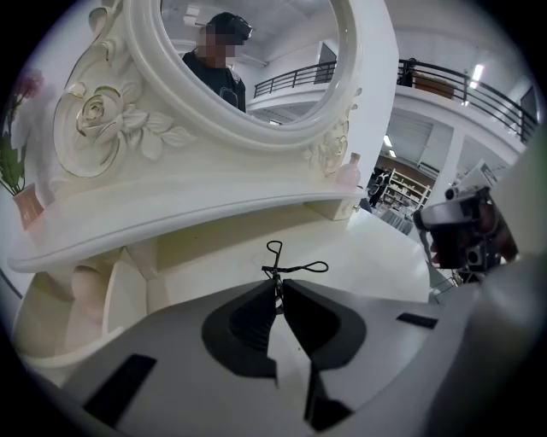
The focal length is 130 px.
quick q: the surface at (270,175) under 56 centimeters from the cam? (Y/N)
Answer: Y
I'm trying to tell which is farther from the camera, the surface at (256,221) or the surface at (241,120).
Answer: The surface at (256,221)
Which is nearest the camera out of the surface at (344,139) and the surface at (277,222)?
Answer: The surface at (277,222)
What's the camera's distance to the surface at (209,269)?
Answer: Around 15.4 centimeters
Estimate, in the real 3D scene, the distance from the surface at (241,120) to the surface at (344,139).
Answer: Around 34.7 centimeters
